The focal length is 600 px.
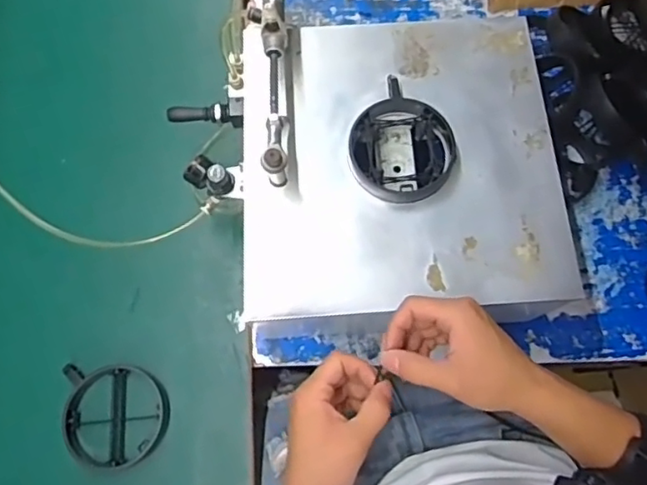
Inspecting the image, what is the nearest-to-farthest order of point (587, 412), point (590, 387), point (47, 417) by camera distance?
point (587, 412) < point (47, 417) < point (590, 387)

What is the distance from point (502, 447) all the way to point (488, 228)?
0.711 ft

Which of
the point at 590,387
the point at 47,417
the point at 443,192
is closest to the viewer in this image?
the point at 443,192

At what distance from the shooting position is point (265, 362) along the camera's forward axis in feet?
2.26

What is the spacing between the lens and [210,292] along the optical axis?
0.68 meters

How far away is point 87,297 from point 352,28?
1.345 ft

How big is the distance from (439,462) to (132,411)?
31.6 centimetres

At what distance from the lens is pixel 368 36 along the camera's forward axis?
1.966 ft

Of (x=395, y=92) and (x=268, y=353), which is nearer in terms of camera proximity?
(x=395, y=92)

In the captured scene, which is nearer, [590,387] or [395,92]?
[395,92]

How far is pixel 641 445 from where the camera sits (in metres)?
0.45

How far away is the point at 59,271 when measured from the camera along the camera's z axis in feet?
2.23

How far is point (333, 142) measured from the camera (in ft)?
1.90

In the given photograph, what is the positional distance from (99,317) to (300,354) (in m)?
0.22

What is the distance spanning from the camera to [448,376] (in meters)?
0.46

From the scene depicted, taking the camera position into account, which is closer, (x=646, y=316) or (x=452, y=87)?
(x=452, y=87)

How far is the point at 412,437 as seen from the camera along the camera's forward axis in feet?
2.08

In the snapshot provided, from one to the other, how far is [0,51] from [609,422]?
80.5 cm

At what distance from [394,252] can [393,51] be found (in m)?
0.21

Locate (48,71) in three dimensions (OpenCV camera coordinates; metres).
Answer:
(-0.357, -0.224, 0.769)

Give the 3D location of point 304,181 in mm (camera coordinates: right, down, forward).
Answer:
(-17, -60, 572)

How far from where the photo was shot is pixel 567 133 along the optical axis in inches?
28.66

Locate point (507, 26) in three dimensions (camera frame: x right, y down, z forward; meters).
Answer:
(0.195, -0.228, 0.604)
